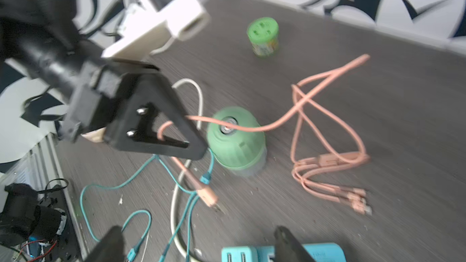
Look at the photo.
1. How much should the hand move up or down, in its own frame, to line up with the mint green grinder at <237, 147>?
10.6 cm down
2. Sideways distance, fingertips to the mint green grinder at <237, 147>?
3.9 cm right
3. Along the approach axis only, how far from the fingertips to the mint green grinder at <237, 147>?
20.7 cm
